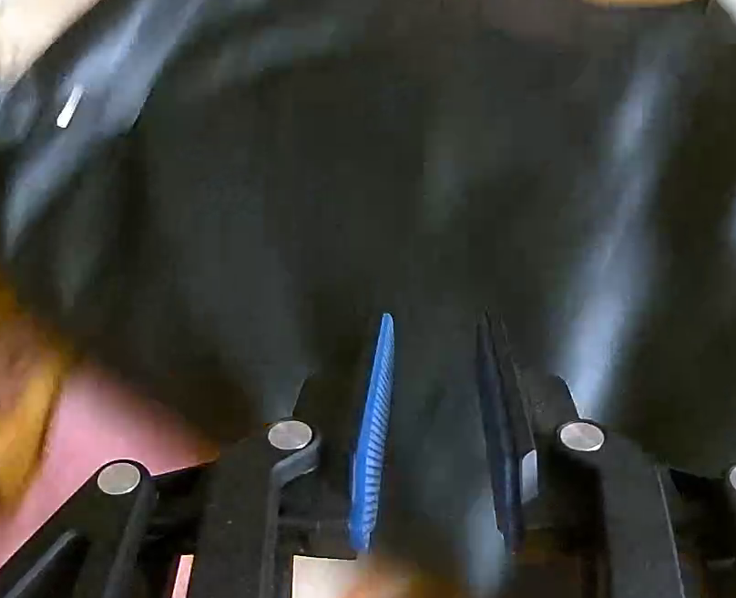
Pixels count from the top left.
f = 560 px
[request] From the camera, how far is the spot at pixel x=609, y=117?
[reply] 18.5cm.
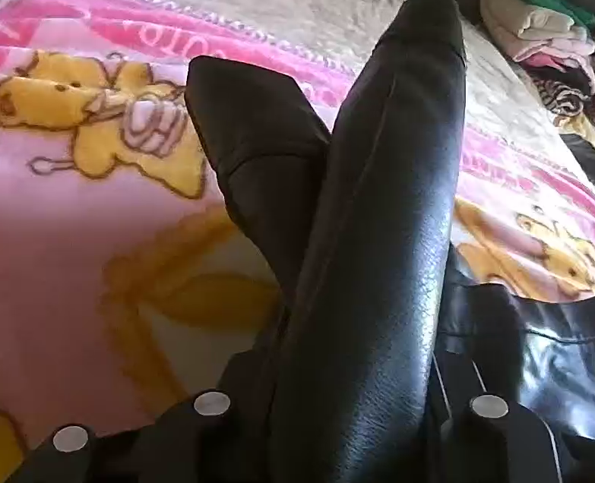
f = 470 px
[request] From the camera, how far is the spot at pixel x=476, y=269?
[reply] 43.0cm.
